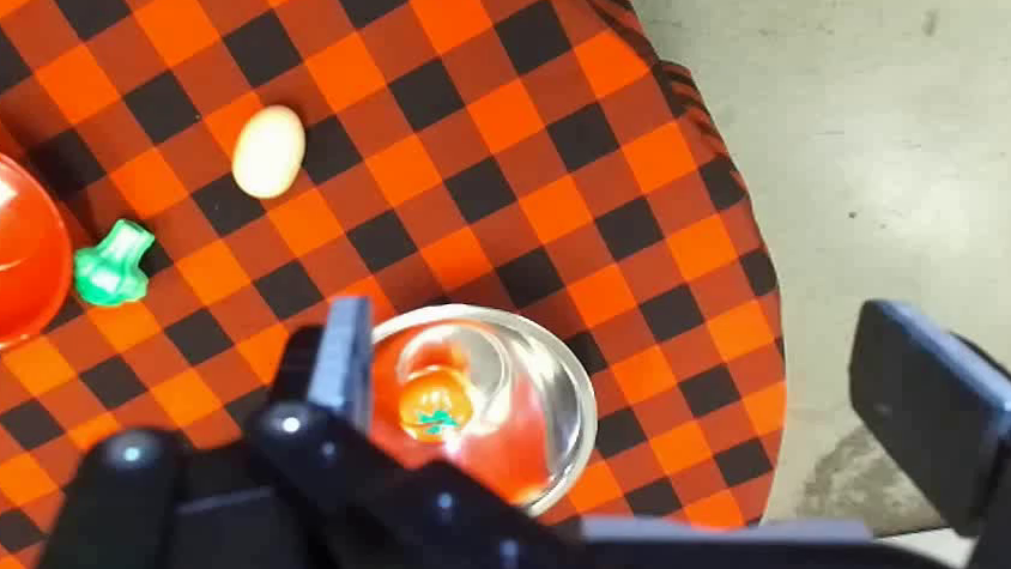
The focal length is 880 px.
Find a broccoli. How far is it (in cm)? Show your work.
Location: (113, 266)
Edges: (106, 306), (119, 221)
Size in pixels = √((119 - 106)² + (306 - 221)²) = 86 px
True size ≈ 5.8 cm
Depth = focal length · true size / size in pixels = 880 · 5.8 / 86 = 59.3 cm
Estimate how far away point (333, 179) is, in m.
0.61
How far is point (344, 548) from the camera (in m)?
0.10
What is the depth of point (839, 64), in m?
1.24
